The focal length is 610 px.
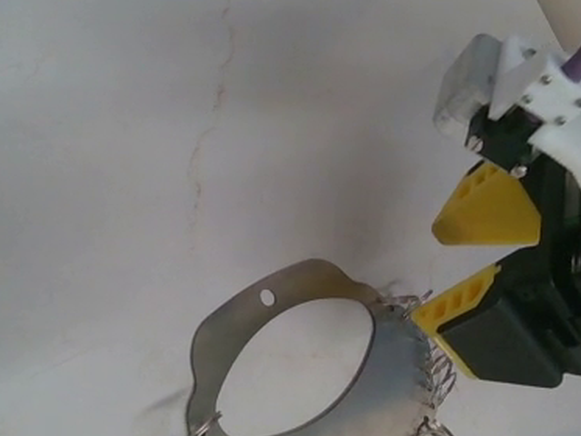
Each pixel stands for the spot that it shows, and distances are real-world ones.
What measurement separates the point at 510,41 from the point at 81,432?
0.687ft

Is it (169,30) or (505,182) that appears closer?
(505,182)

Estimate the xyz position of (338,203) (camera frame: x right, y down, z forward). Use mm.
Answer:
(28, -8, 352)

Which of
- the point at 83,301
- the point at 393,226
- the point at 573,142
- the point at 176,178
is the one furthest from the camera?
the point at 393,226

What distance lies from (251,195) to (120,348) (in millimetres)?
108

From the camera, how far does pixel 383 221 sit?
0.371 metres

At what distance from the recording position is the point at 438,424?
32.9 centimetres

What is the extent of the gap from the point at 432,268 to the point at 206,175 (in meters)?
0.163

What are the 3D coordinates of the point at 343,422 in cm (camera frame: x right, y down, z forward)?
(2.6, 9.9, 28.9)

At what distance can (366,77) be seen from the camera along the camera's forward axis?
1.377ft

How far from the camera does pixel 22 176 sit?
242 mm

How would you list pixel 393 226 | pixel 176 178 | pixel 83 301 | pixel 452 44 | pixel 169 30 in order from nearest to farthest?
pixel 83 301, pixel 176 178, pixel 169 30, pixel 393 226, pixel 452 44

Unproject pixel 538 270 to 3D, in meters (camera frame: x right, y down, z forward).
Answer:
(0.094, 0.020, 0.229)

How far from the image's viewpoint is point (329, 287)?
1.051ft

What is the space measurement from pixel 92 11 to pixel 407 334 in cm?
23.2

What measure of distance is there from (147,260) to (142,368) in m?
0.046

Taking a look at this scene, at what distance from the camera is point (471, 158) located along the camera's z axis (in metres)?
0.466

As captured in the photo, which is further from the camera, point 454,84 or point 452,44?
point 452,44

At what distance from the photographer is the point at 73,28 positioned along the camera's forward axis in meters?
0.286

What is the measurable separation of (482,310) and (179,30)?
208 millimetres

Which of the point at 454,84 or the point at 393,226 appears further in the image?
the point at 393,226

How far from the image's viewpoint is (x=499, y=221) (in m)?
0.310

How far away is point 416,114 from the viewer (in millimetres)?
442
